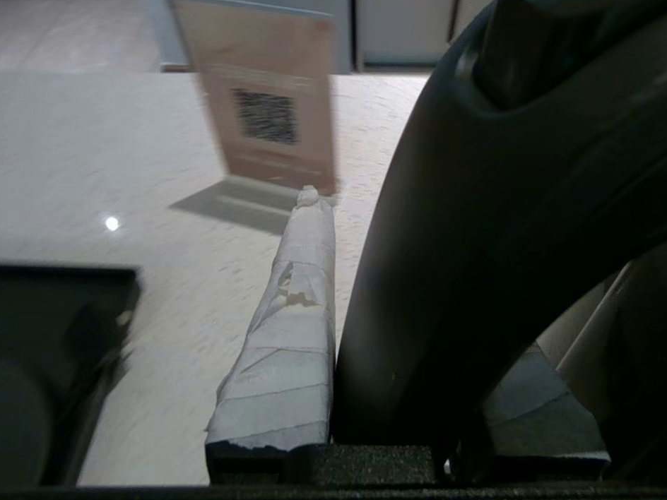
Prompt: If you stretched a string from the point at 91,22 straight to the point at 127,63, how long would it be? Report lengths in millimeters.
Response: 432

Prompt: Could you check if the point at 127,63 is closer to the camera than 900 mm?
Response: No

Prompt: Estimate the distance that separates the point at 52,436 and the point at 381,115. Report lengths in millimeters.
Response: 364

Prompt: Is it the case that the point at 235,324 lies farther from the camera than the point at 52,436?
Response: Yes

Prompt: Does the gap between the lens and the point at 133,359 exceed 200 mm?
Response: Yes

